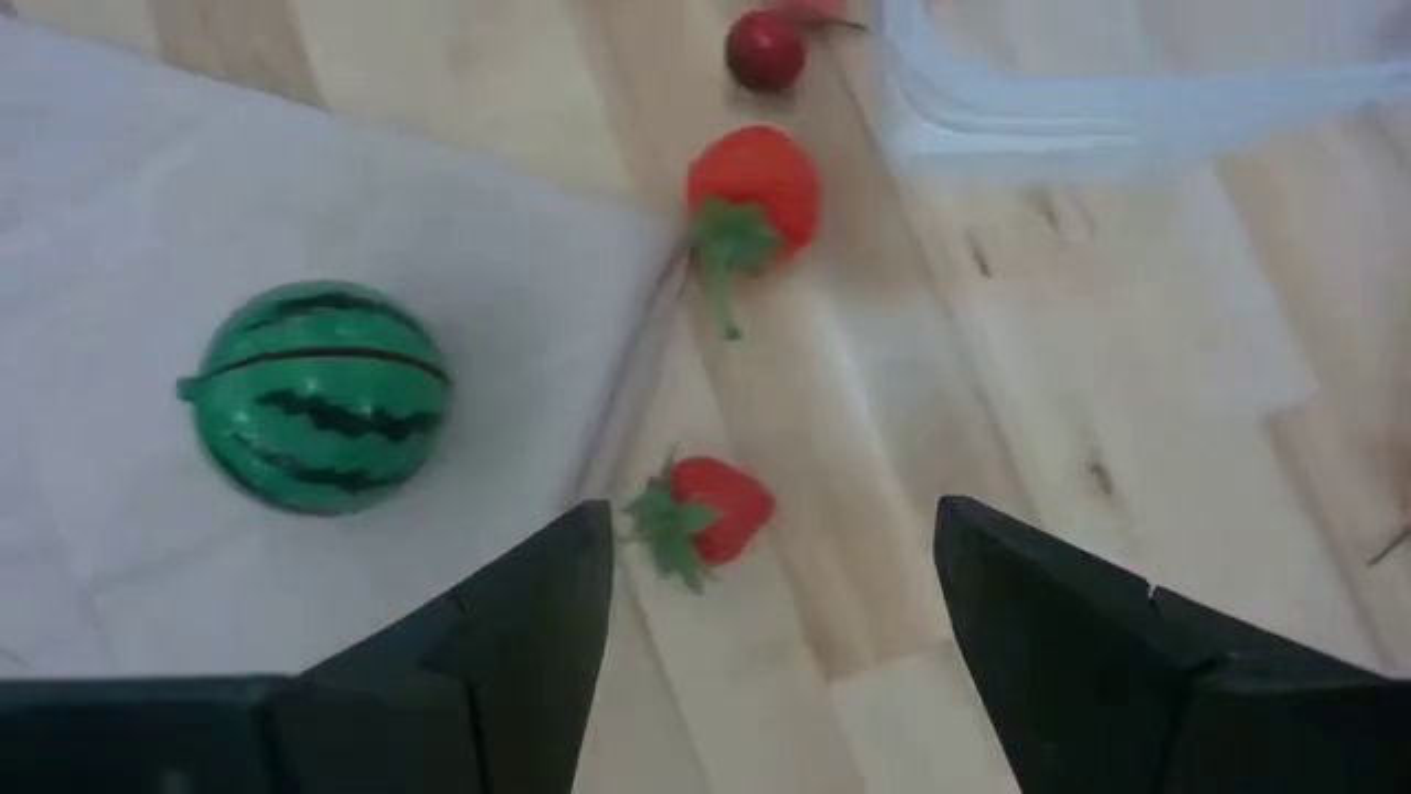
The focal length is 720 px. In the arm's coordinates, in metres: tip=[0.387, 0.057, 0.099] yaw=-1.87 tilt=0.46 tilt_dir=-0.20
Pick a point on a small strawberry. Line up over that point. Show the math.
Small strawberry: at (702, 512)
Where the gripper would land: (759, 497)
Gap right in the image ≈ -0.016 m
Gap up in the image ≈ -0.004 m
Image right, in the arm's axes = (cos(yaw), sin(yaw)) = (cos(-1.87), sin(-1.87)) = (-0.295, -0.956)
Image up, in the arm's axes = (-sin(yaw), cos(yaw)) = (0.956, -0.295)
Move = gap right × image right + gap up × image up = -0.016 × (-0.295, -0.956) + (-0.004) × (0.956, -0.295) = (0.001, 0.016) m
Goal = tip + move = (0.387, 0.057) + (0.001, 0.016) = (0.388, 0.073) m
Length of the move = √(0.001² + 0.016²) = 0.016 m
Lined up to begin with (within 0.02 m)? 0.016 < 0.02, so yes
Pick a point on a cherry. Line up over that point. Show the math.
Cherry: at (766, 51)
Where the gripper would land: (759, 497)
Gap right in the image ≈ 0.002 m
Gap up in the image ≈ 0.135 m
Image right, in the arm's axes = (cos(yaw), sin(yaw)) = (cos(-1.87), sin(-1.87)) = (-0.295, -0.956)
Image up, in the arm's axes = (-sin(yaw), cos(yaw)) = (0.956, -0.295)
Move = gap right × image right + gap up × image up = 0.002 × (-0.295, -0.956) + 0.135 × (0.956, -0.295) = (0.128, -0.042) m
Goal = tip + move = (0.387, 0.057) + (0.128, -0.042) = (0.515, 0.015) m
Length of the move = √(0.128² + (-0.042)²) = 0.135 m
Lined up to begin with (within 0.02 m)? 0.135 ≥ 0.02, so no
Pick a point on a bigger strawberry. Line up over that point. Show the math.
Bigger strawberry: at (750, 195)
Where the gripper would land: (759, 497)
Gap right in the image ≈ -0.003 m
Gap up in the image ≈ 0.084 m
Image right, in the arm's axes = (cos(yaw), sin(yaw)) = (cos(-1.87), sin(-1.87)) = (-0.295, -0.956)
Image up, in the arm's axes = (-sin(yaw), cos(yaw)) = (0.956, -0.295)
Move = gap right × image right + gap up × image up = -0.003 × (-0.295, -0.956) + 0.084 × (0.956, -0.295) = (0.081, -0.022) m
Goal = tip + move = (0.387, 0.057) + (0.081, -0.022) = (0.468, 0.035) m
Length of the move = √(0.081² + (-0.022)²) = 0.084 m
Lined up to begin with (within 0.02 m)? 0.084 ≥ 0.02, so no
